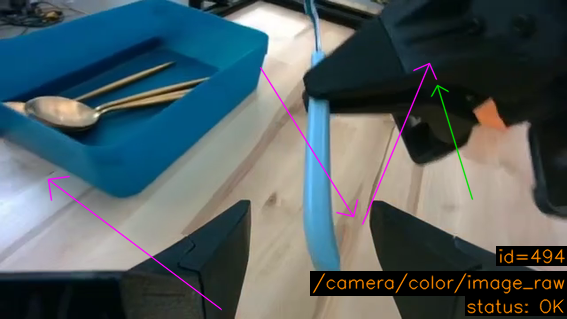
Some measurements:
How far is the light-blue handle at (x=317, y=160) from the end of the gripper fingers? about 0.8 inches
